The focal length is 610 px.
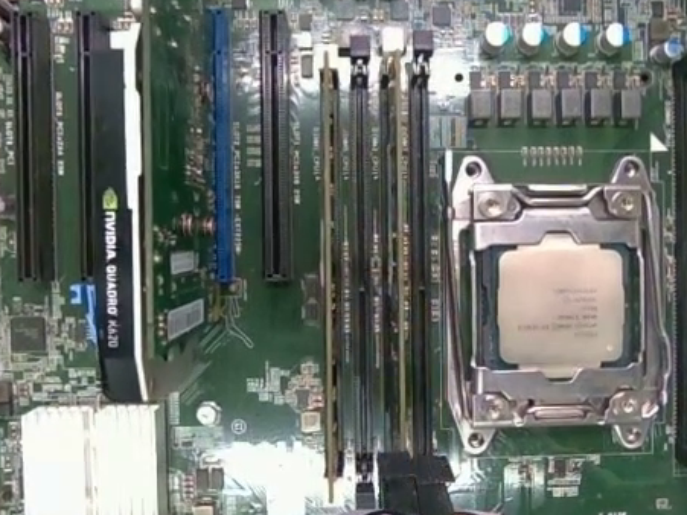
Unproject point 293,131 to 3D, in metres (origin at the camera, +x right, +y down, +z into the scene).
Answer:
(-0.017, -0.043, 0.209)

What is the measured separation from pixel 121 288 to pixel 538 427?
0.15 m

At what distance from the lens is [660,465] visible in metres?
0.21

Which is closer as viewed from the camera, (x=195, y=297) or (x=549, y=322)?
(x=195, y=297)

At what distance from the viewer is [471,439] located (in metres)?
0.21

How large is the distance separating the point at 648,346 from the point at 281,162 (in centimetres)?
14.2

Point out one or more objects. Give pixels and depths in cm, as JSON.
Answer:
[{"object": "CPU socket", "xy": [558, 305], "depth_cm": 20.2}]

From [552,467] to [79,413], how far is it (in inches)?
6.40

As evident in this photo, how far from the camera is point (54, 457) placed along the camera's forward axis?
0.665ft

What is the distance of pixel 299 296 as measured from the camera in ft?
0.69

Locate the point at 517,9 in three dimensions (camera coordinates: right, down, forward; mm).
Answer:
(61, -87, 207)

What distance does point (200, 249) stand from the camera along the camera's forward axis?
18.1cm

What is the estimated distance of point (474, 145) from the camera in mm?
208

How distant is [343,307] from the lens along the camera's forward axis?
208 millimetres

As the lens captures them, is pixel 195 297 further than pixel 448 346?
No

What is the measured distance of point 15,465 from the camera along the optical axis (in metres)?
0.21

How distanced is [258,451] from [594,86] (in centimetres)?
17.3
